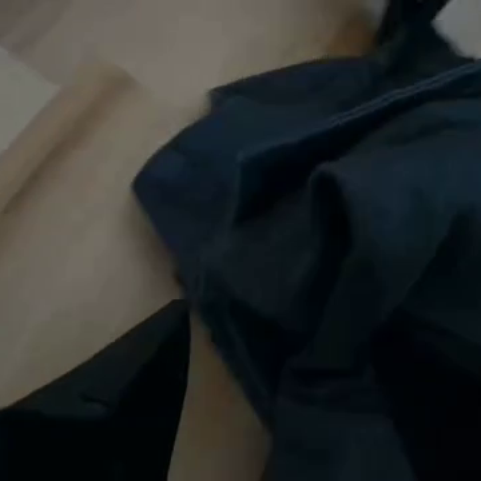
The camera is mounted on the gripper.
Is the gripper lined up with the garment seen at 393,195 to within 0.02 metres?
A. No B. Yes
A
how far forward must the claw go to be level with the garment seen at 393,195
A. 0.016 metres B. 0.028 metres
A
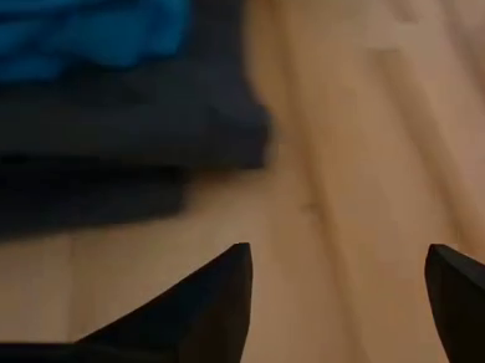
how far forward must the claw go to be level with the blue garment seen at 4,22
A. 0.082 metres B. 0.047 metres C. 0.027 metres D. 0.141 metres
A
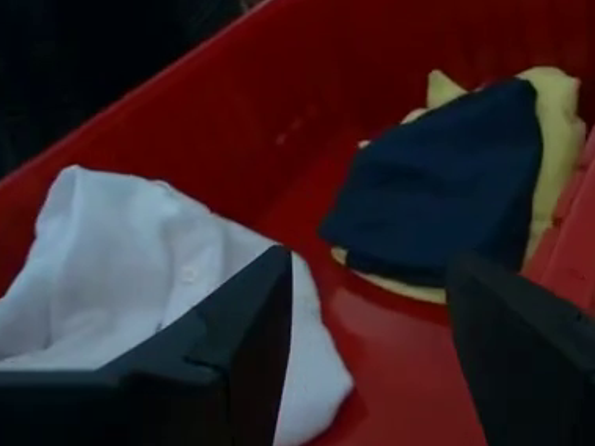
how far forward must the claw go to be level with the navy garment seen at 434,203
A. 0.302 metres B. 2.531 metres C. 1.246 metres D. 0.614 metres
A
